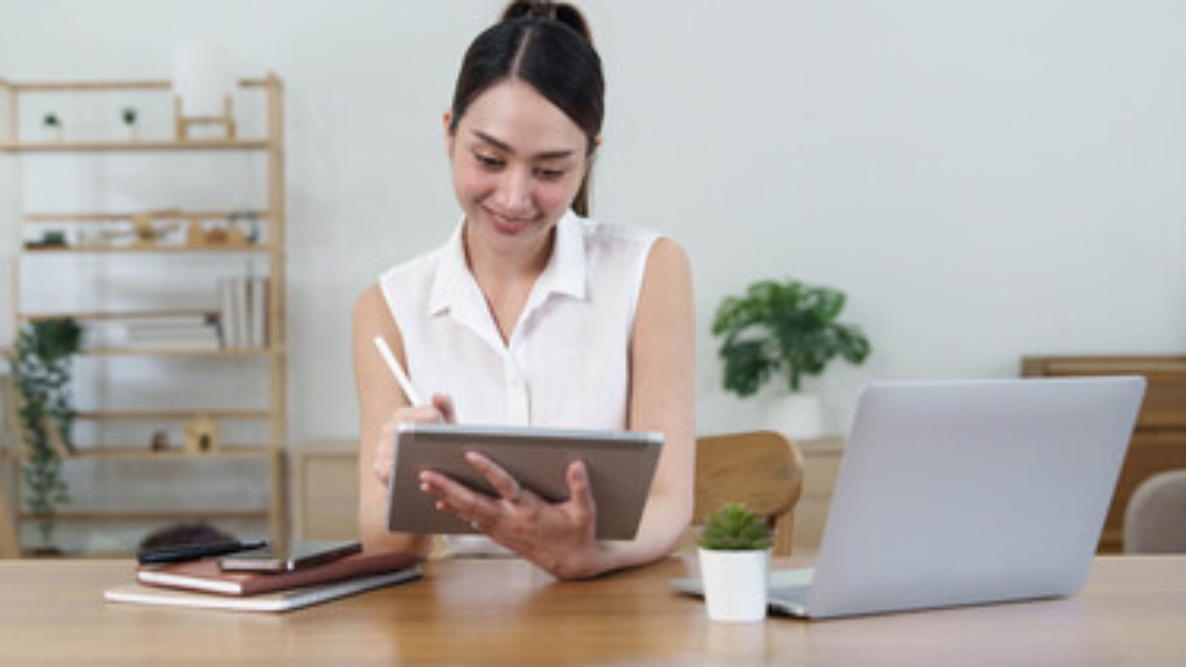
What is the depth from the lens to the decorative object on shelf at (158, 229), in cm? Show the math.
Edges: (129, 220), (181, 215)
Real span across the view ≈ 16.5 cm
Span in the image = √((181 - 129)² + (220 - 215)²) = 52 px
Focal length ≈ 1580 px
Depth = focal length · real span / span in the image = 1580 · 16.5 / 52 = 501.3 cm
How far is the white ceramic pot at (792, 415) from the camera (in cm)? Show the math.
Edges: (765, 416), (825, 416)
Real span across the view ≈ 18.6 cm
Span in the image = 825 - 765 = 60 px
Depth = focal length · real span / span in the image = 1580 · 18.6 / 60 = 489.8 cm
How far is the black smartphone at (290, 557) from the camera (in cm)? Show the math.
Edges: (219, 566), (362, 547)
Real span across the view ≈ 14.9 cm
Span in the image = √((362 - 219)² + (566 - 547)²) = 144 px
Depth = focal length · real span / span in the image = 1580 · 14.9 / 144 = 163.5 cm
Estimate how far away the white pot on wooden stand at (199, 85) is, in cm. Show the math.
Edges: (191, 43), (192, 137)
Real span across the view ≈ 28.9 cm
Span in the image = √((192 - 191)² + (137 - 43)²) = 94 px
Depth = focal length · real span / span in the image = 1580 · 28.9 / 94 = 485.8 cm
